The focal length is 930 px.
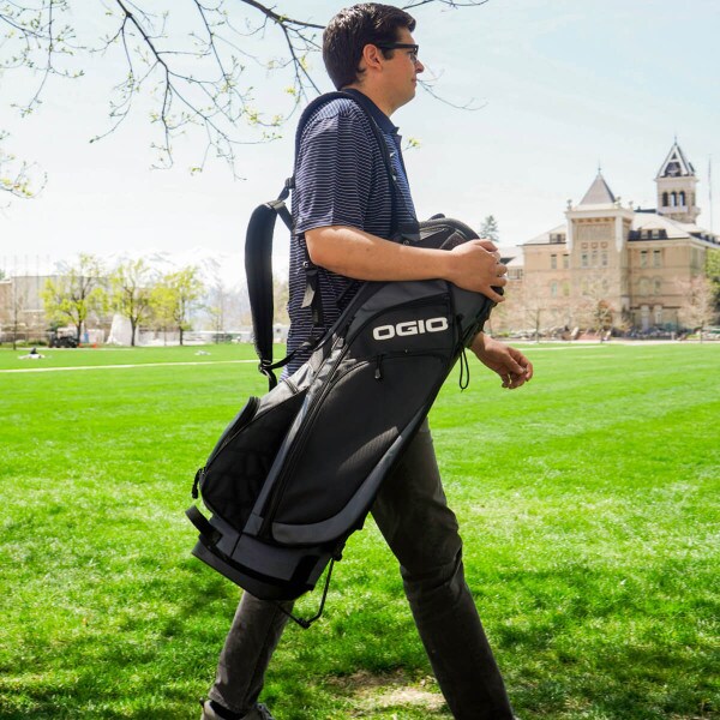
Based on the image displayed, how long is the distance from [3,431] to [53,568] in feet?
26.3

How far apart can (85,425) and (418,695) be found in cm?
1070

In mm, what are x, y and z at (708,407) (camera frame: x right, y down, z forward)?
(5785, 787, 15398)

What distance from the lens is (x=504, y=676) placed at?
3.34 m

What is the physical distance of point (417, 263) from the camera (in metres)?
2.26

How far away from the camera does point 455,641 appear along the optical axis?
7.93ft

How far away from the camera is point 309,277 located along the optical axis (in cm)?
236

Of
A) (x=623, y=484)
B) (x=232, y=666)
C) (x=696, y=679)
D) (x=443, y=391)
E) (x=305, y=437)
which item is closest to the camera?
(x=305, y=437)

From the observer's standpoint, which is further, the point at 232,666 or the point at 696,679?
the point at 696,679

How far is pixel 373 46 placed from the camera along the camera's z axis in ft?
8.15

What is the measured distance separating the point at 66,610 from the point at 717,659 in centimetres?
281

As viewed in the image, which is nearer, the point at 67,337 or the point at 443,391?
the point at 443,391

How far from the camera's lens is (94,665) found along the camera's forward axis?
3.53 m

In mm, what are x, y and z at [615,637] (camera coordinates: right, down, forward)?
(1038, 1130, 3775)

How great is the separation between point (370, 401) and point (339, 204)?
488 mm

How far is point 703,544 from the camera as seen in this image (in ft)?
18.1

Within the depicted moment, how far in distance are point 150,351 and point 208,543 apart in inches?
2382

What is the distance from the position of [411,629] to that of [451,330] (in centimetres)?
204

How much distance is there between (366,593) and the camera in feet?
14.7

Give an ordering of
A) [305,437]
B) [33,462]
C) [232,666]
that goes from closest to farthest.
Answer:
[305,437] < [232,666] < [33,462]

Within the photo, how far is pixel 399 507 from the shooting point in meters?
2.41

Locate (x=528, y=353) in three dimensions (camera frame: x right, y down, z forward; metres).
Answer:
(8.41, -0.33, 46.31)
